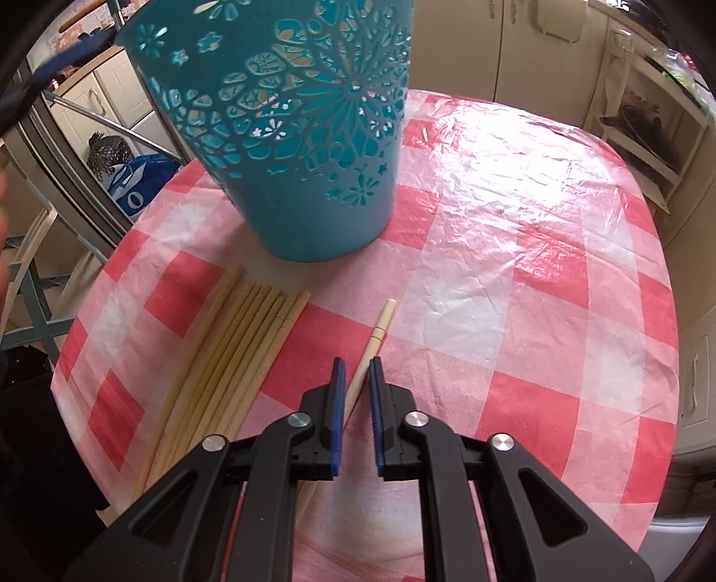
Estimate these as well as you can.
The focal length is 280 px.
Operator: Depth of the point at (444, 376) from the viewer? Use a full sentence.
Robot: The estimated depth of the point at (444, 376) from the camera is 11.9 centimetres.
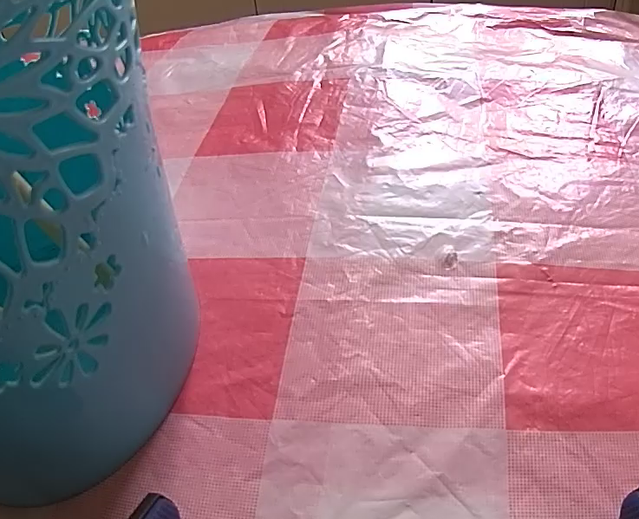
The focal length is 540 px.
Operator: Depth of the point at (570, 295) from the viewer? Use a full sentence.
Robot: The estimated depth of the point at (570, 295) from the camera is 13.5 centimetres.
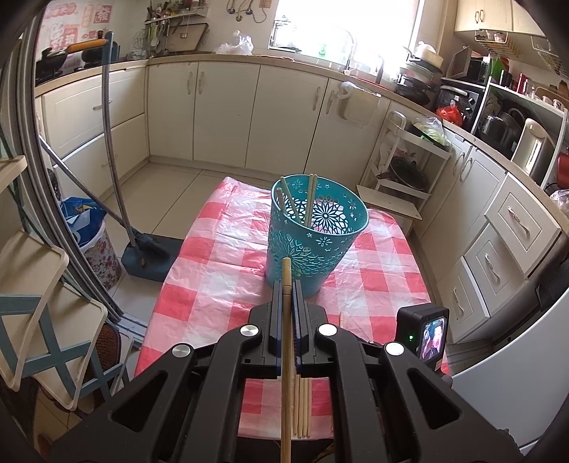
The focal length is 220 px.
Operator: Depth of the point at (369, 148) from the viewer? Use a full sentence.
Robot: The estimated depth of the point at (369, 148) from the camera is 116.3 centimetres.
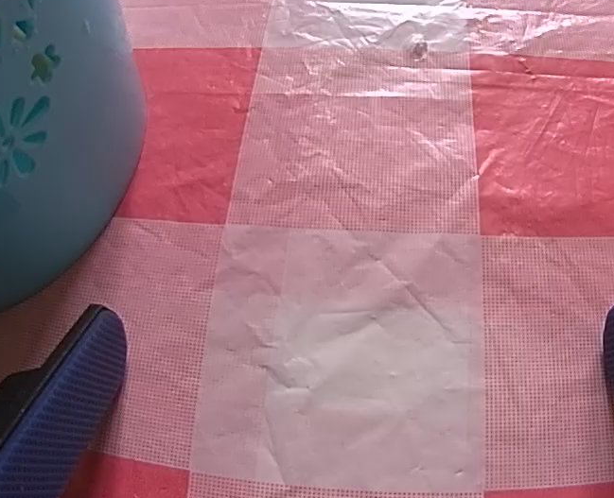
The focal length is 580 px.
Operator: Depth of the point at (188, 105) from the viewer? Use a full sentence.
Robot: The estimated depth of the point at (188, 105) from the camera is 14.3 centimetres.
